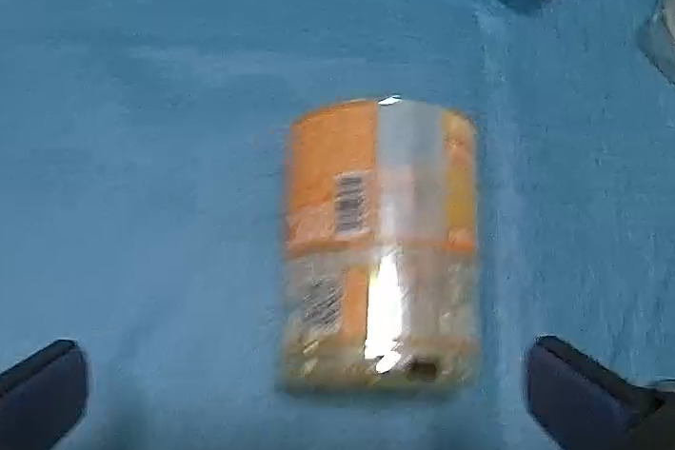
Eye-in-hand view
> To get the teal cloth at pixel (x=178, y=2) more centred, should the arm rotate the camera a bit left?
yes
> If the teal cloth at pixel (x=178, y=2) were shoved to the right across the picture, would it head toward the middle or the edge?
the middle
